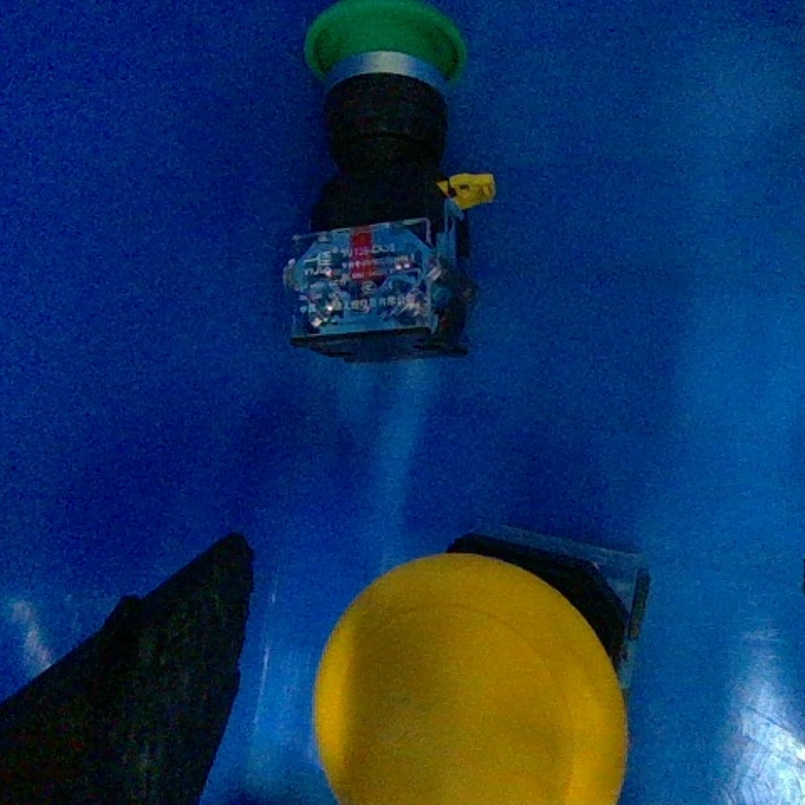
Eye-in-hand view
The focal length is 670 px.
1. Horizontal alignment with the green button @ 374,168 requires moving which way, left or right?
left
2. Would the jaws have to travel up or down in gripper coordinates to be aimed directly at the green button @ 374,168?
up
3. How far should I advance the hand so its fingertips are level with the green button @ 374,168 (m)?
0.081
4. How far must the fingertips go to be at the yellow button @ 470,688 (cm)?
2.9
